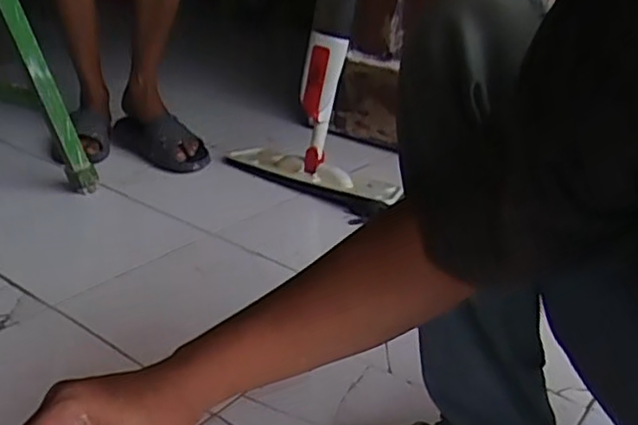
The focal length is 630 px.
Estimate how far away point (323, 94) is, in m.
1.174
